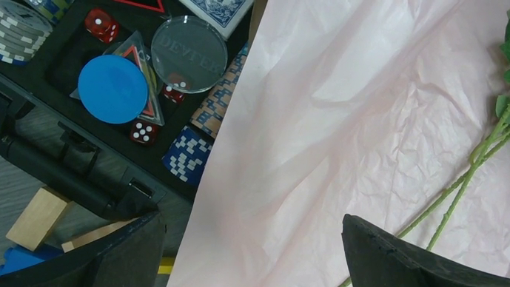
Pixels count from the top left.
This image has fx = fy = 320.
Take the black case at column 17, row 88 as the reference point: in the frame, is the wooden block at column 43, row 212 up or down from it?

down

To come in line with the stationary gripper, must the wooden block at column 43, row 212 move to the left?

no

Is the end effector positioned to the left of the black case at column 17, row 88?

no

